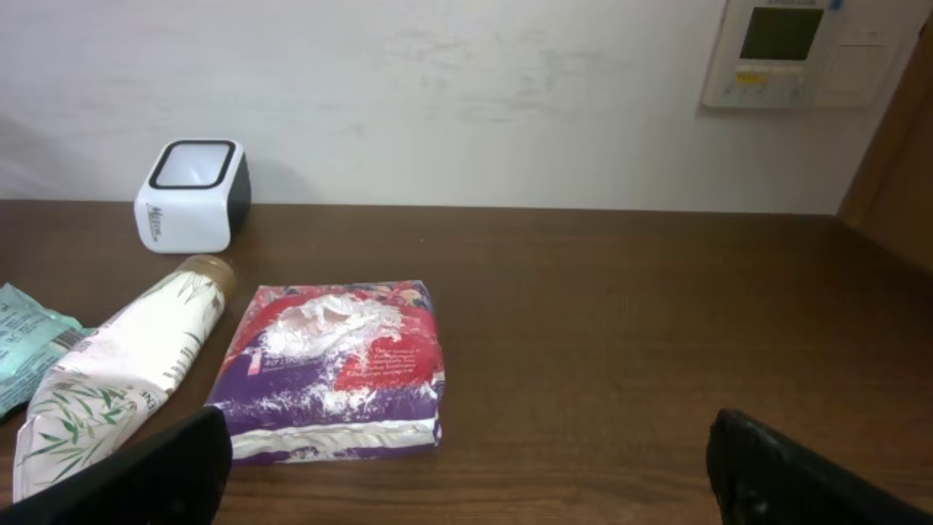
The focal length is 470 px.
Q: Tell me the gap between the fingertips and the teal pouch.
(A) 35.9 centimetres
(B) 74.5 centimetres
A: A
